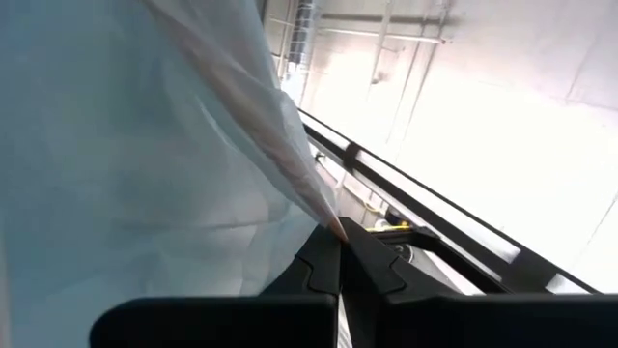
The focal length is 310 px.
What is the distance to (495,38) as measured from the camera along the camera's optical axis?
208.1cm

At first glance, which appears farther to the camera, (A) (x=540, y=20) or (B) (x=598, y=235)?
(A) (x=540, y=20)

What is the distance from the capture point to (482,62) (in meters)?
2.149

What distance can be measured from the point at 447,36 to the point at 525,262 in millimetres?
1905

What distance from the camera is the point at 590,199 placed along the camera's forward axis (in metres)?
1.611

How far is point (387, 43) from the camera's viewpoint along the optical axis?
2.939 m

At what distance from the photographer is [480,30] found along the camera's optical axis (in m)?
2.177

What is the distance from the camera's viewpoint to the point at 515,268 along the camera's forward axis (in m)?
1.160

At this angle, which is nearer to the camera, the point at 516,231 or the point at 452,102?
the point at 516,231

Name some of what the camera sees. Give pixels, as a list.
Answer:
- bag [145,145]

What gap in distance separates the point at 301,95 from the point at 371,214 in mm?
1933

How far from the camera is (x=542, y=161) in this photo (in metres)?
1.806

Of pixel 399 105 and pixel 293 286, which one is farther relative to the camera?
pixel 399 105

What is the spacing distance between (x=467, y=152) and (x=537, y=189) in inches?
19.94

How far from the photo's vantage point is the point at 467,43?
2.249 meters

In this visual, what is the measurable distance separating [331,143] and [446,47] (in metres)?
1.179

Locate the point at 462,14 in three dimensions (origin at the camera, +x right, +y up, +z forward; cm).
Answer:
(112.3, 120.1, 230.0)

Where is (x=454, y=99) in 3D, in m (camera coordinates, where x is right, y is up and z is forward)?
(1.069, 0.579, 2.318)
